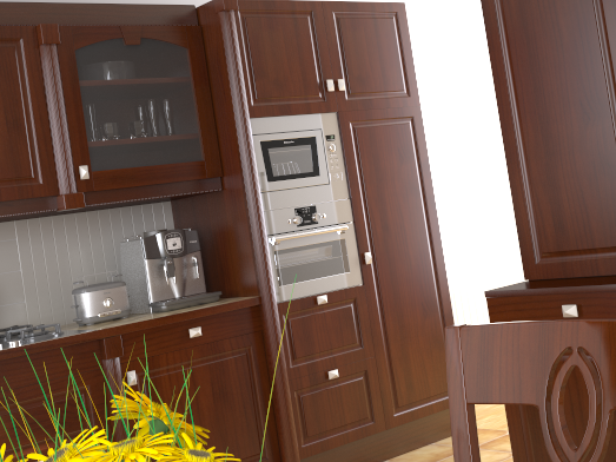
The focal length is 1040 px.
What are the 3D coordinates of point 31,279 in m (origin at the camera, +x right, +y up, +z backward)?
(-1.10, -0.19, -4.29)

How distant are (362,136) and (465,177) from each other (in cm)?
135

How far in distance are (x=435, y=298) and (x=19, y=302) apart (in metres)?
1.81

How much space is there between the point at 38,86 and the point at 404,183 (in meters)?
1.70

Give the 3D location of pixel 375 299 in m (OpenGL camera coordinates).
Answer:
(0.30, -0.30, -4.59)

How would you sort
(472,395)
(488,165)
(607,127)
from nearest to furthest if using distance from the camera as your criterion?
1. (472,395)
2. (607,127)
3. (488,165)

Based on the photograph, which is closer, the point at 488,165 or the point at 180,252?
the point at 180,252

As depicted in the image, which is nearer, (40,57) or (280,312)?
(40,57)

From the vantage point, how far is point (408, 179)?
476 cm

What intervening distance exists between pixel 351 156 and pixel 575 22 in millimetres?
1813

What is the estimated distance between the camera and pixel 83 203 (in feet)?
12.8

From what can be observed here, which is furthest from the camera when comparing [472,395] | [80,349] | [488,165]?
[488,165]

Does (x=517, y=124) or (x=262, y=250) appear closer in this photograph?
(x=517, y=124)

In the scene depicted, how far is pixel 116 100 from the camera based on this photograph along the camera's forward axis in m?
4.06

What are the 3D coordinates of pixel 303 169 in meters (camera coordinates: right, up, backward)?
(-0.02, 0.26, -4.42)

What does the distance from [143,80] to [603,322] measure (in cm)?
327

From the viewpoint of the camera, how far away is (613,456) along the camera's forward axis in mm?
2764

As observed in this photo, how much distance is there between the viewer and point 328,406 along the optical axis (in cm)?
439

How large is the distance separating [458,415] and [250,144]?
10.0 ft

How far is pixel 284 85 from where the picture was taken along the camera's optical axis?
4.38 meters

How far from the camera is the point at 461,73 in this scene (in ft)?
19.2

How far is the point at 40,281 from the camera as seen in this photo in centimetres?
431

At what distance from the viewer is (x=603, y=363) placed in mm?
1070
